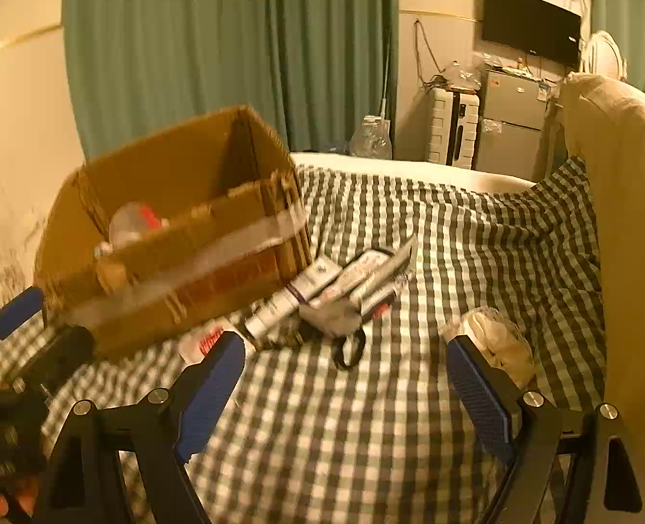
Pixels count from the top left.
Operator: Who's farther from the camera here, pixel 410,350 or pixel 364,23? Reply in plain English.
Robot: pixel 364,23
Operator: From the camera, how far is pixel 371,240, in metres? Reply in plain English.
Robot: I'd say 0.37m.
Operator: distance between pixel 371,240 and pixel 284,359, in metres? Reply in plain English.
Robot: It's about 0.18m.
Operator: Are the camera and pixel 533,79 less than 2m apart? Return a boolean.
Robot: True
